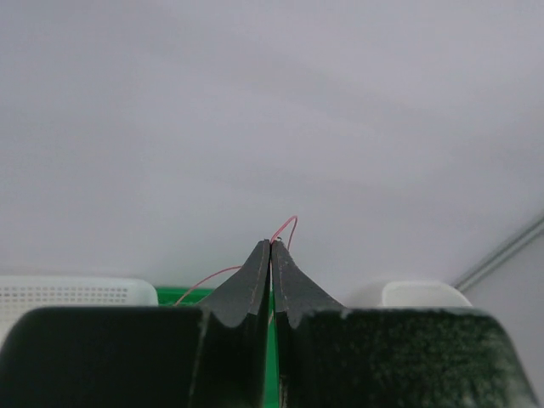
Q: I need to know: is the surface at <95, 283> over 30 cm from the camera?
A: Yep.
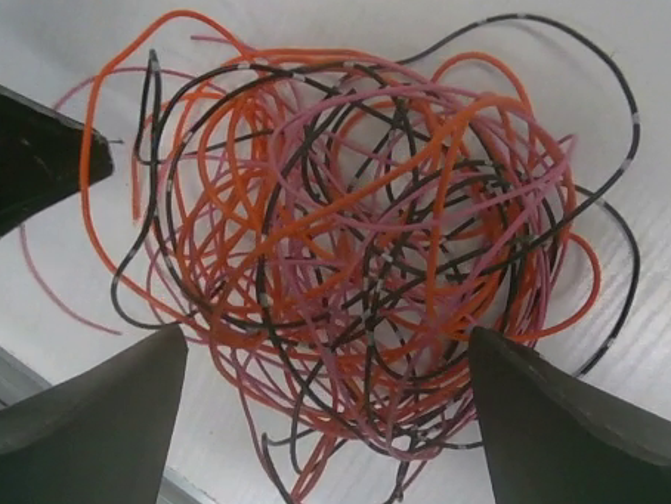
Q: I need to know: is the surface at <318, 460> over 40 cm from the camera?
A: Nope.
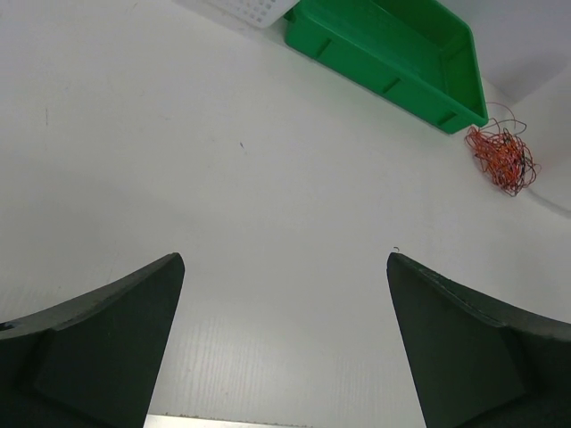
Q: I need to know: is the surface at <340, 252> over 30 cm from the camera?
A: Yep.
